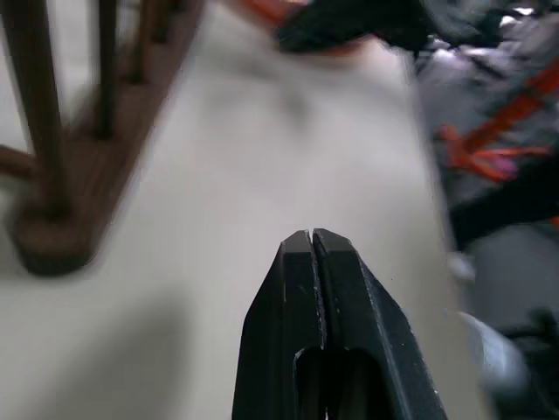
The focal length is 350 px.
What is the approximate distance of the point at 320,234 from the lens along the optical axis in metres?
0.089

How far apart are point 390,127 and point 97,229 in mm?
219

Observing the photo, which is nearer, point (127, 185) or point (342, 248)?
point (342, 248)

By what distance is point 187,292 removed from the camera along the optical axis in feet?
0.405

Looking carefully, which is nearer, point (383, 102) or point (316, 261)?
point (316, 261)

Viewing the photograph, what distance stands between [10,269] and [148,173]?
0.060 m

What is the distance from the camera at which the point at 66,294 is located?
0.108 m

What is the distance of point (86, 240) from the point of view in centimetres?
11.2

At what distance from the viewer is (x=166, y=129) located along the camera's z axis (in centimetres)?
16.6

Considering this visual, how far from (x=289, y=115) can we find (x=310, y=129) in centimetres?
1.6

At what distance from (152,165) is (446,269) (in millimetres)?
164

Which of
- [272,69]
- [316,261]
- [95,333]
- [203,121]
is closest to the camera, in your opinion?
[316,261]

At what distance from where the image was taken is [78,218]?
0.113 meters

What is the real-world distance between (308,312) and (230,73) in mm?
189

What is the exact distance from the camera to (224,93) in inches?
7.97

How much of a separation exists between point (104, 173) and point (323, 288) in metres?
0.096

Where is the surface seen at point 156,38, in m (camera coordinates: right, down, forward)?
(-0.064, -0.090, 0.177)

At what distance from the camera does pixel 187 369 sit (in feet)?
0.358

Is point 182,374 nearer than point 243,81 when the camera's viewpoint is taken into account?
Yes

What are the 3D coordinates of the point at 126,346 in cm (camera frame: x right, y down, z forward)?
(-4.7, 4.2, 10.6)

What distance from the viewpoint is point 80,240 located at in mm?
111

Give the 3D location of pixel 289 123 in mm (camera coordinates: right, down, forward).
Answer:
(6, -54, 211)

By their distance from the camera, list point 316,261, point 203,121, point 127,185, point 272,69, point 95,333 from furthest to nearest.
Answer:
point 272,69, point 203,121, point 127,185, point 95,333, point 316,261
